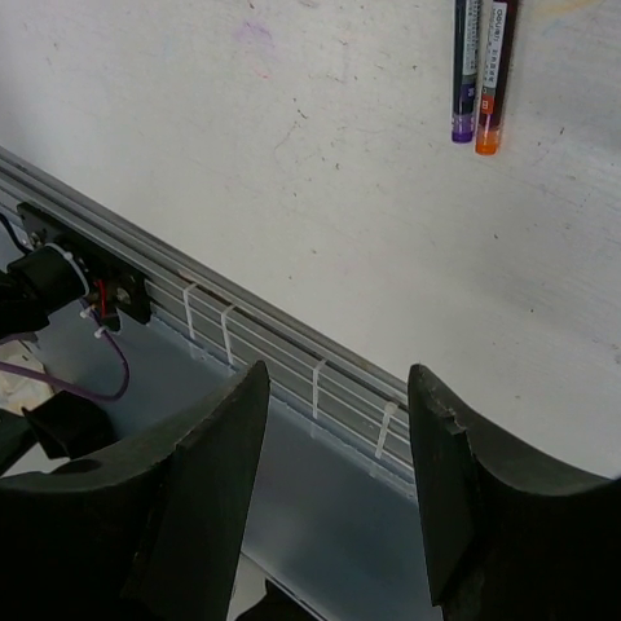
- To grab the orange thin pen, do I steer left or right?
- right
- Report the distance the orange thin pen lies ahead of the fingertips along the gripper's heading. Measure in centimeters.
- 11.9 cm
